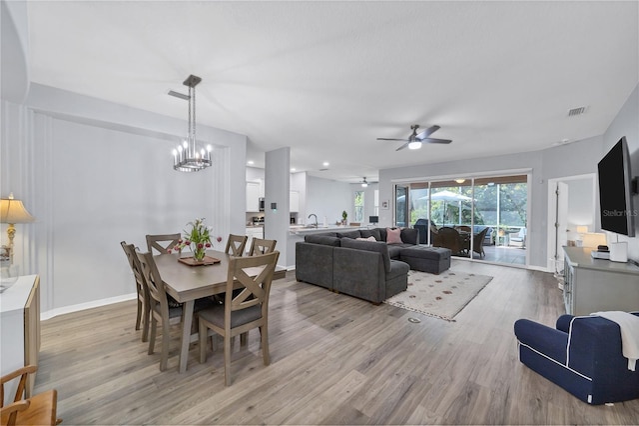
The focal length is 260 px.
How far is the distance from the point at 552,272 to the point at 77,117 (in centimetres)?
880

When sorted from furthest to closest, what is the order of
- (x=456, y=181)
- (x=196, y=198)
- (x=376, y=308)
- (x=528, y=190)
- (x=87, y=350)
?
(x=456, y=181) → (x=528, y=190) → (x=196, y=198) → (x=376, y=308) → (x=87, y=350)

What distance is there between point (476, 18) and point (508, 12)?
0.20 m

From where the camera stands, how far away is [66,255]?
3365mm

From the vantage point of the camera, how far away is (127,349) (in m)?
2.53

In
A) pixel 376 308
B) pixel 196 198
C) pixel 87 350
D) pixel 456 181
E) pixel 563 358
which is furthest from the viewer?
pixel 456 181

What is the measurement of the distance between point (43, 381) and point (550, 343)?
402cm

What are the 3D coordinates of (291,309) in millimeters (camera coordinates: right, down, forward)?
(-387, 1312, 3570)

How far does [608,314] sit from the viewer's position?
1.97m

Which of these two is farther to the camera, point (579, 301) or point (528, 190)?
point (528, 190)

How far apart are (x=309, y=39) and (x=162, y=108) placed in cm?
259

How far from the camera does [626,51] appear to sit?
2.28 m

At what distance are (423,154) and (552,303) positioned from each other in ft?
12.8

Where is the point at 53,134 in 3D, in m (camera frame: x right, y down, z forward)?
(-3.31, -0.98, 3.27)

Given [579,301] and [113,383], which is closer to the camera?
[113,383]

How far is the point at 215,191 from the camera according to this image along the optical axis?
4684mm

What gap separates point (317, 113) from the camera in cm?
382

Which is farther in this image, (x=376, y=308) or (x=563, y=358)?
(x=376, y=308)

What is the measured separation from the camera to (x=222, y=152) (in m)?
4.77

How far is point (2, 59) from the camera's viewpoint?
1.56 m

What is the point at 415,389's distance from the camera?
6.64 feet

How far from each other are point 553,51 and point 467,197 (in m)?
5.51

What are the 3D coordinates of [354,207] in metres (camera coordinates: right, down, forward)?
(1.66, -0.26, 12.31)
